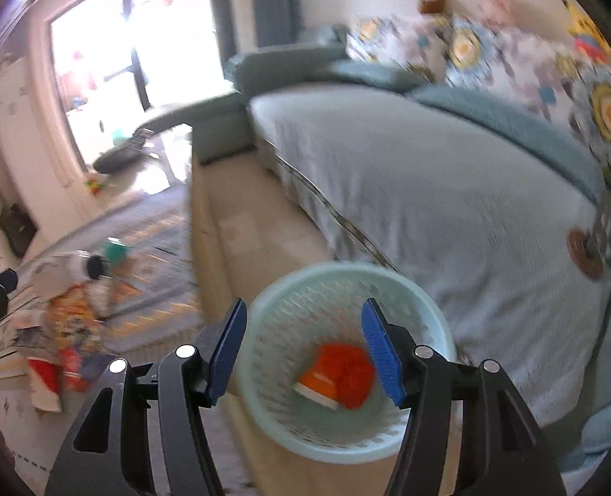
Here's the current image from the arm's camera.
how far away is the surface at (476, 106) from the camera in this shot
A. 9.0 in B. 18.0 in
B
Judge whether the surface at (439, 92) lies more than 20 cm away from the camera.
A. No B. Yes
B
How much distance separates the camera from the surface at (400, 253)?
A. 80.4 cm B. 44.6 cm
B
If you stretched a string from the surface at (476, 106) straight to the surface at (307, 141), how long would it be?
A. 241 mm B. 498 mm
B
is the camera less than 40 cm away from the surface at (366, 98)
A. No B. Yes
A
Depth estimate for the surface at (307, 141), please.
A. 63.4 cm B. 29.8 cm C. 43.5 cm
A
